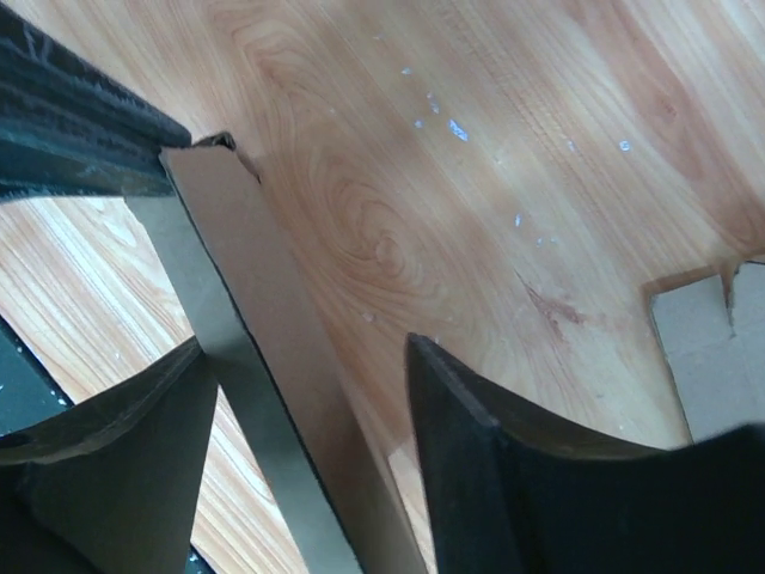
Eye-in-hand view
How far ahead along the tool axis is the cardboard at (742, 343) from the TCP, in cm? about 1.4 centimeters
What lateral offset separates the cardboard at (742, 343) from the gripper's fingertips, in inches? right 6.0 inches
